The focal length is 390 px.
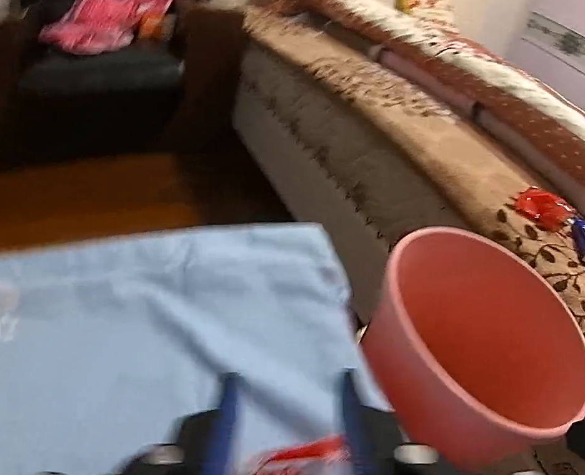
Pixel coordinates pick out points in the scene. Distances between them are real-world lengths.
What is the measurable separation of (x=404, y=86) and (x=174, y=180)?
74.3 centimetres

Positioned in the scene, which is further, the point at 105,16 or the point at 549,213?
the point at 105,16

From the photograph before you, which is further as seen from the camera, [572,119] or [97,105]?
[97,105]

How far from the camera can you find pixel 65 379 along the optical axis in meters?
0.192

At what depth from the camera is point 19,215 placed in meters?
0.925

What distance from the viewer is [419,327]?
39.2 cm

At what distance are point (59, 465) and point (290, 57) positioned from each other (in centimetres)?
97.6

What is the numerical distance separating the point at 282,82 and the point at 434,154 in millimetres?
559

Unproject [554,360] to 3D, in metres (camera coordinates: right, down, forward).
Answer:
(0.261, 0.113, 0.302)

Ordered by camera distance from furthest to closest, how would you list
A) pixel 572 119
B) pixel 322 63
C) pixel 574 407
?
1. pixel 322 63
2. pixel 572 119
3. pixel 574 407

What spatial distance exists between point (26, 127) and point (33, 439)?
1174mm

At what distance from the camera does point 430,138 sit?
2.052ft

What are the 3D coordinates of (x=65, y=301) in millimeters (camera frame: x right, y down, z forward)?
(-155, 40, 227)

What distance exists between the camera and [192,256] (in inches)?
10.97

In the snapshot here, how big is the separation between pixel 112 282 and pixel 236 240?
10.2cm

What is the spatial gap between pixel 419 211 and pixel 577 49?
2635mm

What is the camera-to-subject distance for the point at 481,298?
1.213ft

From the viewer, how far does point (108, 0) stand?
3.598 ft

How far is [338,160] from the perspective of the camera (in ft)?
2.651

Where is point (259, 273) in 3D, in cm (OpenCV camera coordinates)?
(-2.5, 2.6, 28.3)

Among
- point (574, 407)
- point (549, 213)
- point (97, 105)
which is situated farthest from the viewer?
point (97, 105)

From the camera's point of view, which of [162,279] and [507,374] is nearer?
[162,279]

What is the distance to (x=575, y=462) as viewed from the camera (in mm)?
346
